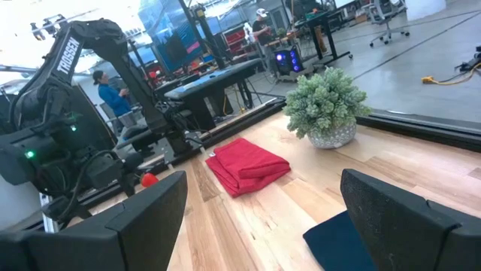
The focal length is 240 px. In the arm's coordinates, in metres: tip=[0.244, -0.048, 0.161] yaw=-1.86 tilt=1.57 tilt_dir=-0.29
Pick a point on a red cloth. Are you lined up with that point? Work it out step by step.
Red cloth: at (246, 168)
Spot straight below the gripper: below the picture
Error right in the picture ~ -0.057 m
Error up in the picture ~ 0.322 m
Picture right, in the arm's axes = (cos(yaw), sin(yaw)) = (cos(-1.86), sin(-1.86)) = (-0.285, -0.958)
Picture up, in the arm's axes = (-sin(yaw), cos(yaw)) = (0.958, -0.285)
Move = error right * picture right + error up * picture up = -0.057 * (-0.285, -0.958) + 0.322 * (0.958, -0.285) = (0.325, -0.037) m
New position = tip + move = (0.244, -0.048) + (0.325, -0.037) = (0.569, -0.085) m
Distance to move = sqrt(0.325**2 + (-0.037)**2) = 0.327 m
Lined up (within 0.02 m)? 0.327 >= 0.02, so no
